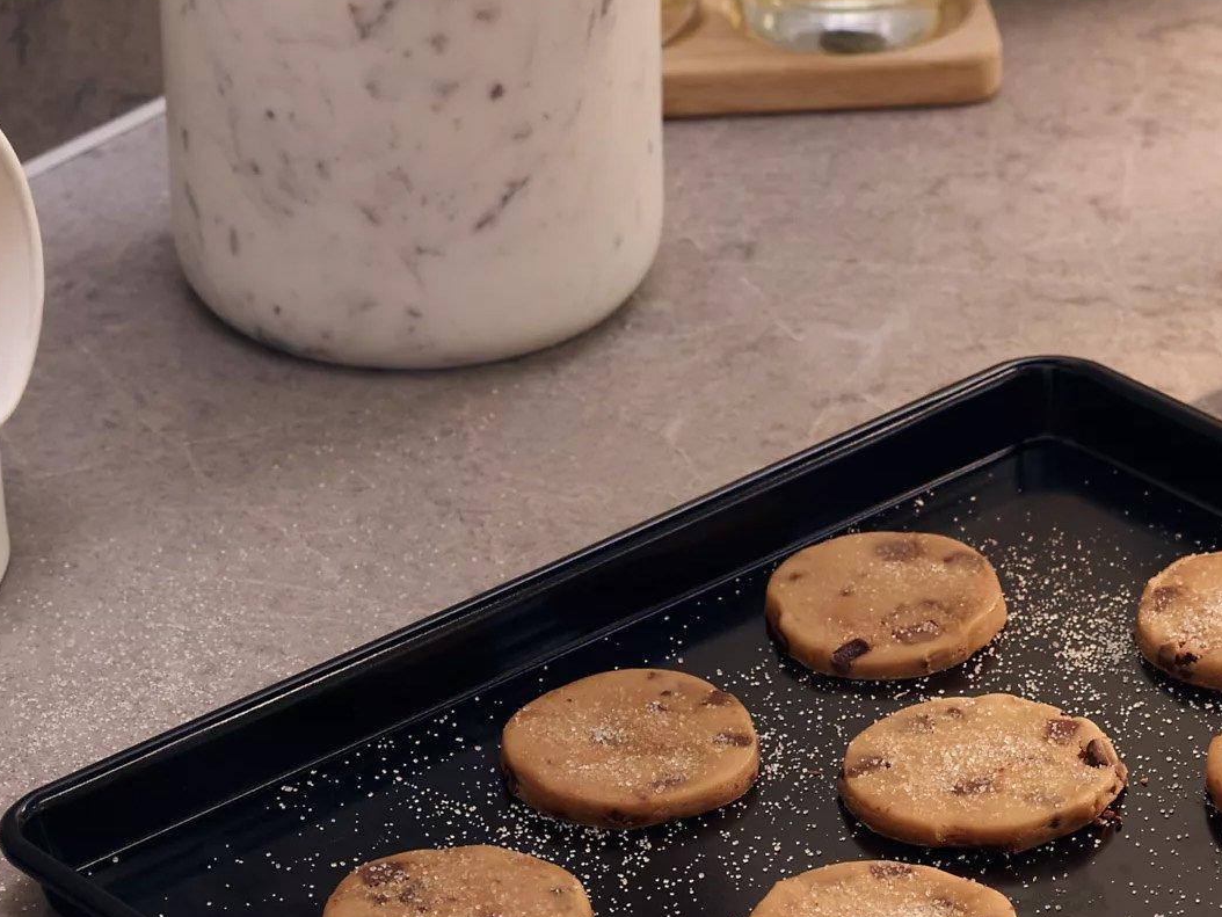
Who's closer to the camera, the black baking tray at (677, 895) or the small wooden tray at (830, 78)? black baking tray
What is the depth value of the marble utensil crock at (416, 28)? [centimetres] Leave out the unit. 126.5
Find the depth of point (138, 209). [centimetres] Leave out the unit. 143.0
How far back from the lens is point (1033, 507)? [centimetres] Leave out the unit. 128.4
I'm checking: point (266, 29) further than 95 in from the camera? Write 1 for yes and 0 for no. 0
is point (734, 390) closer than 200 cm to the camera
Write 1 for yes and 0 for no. 1
